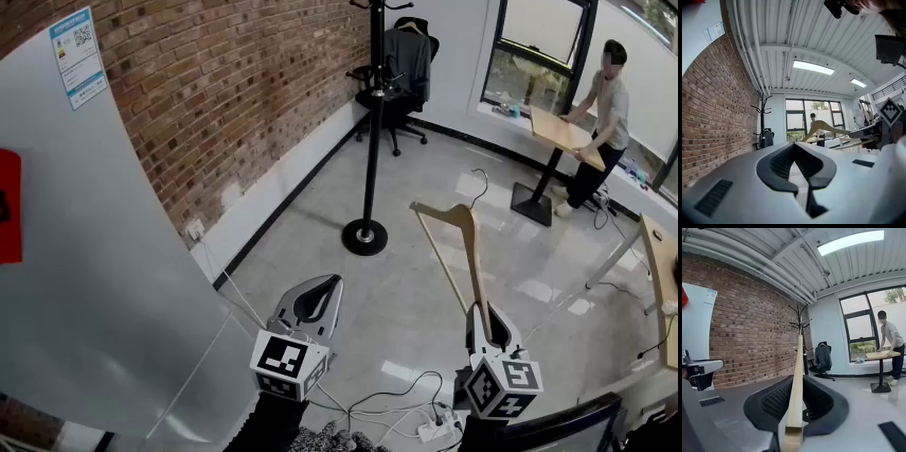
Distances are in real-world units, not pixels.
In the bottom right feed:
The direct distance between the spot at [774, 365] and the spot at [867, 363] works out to two hundred forty-six centimetres.
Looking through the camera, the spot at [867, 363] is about one hundred seventy-four centimetres away.
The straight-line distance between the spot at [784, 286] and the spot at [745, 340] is one hundred forty-seven centimetres.
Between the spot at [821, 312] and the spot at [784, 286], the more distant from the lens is the spot at [821, 312].
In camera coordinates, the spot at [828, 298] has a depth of two hundred forty centimetres.
